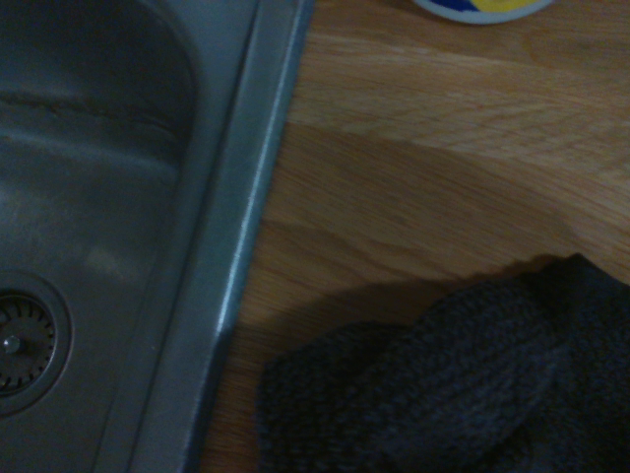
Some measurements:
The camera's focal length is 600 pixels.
distance from camera to the spot at pixel <544, 179> (millimetres)	262
distance from camera to the spot at pixel <573, 378> (millimetres)	225
the spot at pixel <309, 189>–the spot at pixel <356, 313> distance (millimetres)	60
estimated 3D distance, the spot at pixel <274, 245> to the spot at pixel <573, 378> (millimetres)	132
